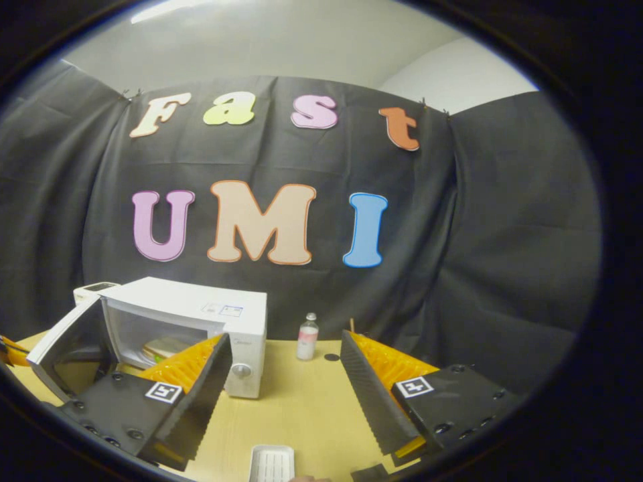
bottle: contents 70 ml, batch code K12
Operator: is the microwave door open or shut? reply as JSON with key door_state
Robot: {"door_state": "open"}
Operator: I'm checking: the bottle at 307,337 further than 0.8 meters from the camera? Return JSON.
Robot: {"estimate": false}
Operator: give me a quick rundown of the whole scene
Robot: A two-jaw gripper with black and orange fingers faces a light wooden table holding a white microwave with its door open, a small bottle and a small white tray. Behind the table hangs a black curtain with big colourful letters reading "Fast UMI".
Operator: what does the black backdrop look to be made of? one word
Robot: Fabric
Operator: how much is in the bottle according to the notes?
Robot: 70 ml
